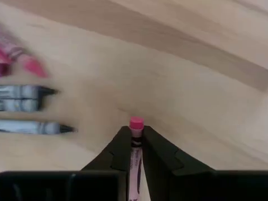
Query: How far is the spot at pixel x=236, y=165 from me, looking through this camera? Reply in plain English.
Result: The distance from the camera to the spot at pixel x=236, y=165 comes out to 120 mm.
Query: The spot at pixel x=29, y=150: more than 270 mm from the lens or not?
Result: nope
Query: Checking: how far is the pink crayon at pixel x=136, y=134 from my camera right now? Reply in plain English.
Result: In this image, the depth of the pink crayon at pixel x=136, y=134 is roughly 102 mm.
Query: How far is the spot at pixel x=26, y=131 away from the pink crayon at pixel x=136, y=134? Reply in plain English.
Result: The segment joining the spot at pixel x=26, y=131 and the pink crayon at pixel x=136, y=134 has a length of 72 mm.
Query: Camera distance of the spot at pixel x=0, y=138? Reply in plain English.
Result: The photo places the spot at pixel x=0, y=138 at a depth of 121 mm.
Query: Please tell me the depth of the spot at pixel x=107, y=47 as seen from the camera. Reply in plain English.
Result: The z-distance from the camera to the spot at pixel x=107, y=47 is 111 mm.
